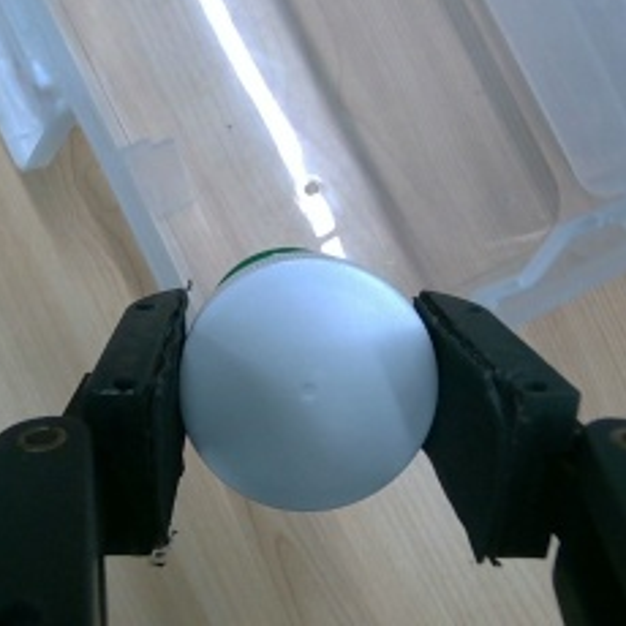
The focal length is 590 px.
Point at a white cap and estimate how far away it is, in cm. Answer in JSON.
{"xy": [306, 382], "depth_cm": 8.6}
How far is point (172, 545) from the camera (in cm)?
27.3
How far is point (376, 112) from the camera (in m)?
0.285
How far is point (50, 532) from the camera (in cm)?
5.5
